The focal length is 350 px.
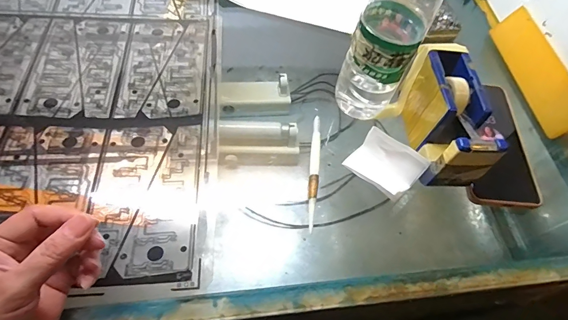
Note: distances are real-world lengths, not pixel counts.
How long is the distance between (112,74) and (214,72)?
117mm

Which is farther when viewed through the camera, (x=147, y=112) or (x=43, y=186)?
(x=147, y=112)

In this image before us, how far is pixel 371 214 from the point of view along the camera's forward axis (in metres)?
0.523

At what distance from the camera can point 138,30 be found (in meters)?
0.451

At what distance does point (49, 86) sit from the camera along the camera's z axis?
39.3 centimetres

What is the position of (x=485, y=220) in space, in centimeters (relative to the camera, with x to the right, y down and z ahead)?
(31.4, 9.4, 54.6)

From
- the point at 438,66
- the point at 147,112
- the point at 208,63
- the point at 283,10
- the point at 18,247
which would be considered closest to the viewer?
the point at 18,247

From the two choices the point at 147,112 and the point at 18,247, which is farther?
the point at 147,112

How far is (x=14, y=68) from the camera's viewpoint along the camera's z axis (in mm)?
407

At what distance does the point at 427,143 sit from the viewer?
359 mm

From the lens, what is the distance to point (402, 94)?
1.346 ft

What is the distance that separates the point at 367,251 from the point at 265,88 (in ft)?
1.020

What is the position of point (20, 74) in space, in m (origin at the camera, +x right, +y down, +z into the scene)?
(-0.300, -0.097, 0.400)

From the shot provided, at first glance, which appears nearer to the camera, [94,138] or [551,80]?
[94,138]

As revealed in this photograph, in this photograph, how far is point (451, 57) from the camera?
36.1 centimetres

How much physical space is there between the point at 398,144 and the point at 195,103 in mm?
224

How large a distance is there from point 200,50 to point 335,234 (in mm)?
313

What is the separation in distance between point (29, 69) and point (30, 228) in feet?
0.803

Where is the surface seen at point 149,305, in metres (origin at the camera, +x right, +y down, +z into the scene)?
(-0.113, 0.121, 0.293)

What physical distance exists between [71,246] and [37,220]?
1.48 inches

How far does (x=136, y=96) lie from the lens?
1.297 feet

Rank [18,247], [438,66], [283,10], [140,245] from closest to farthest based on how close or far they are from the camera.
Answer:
[18,247], [140,245], [438,66], [283,10]

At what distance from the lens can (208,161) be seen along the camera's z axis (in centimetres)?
35.6
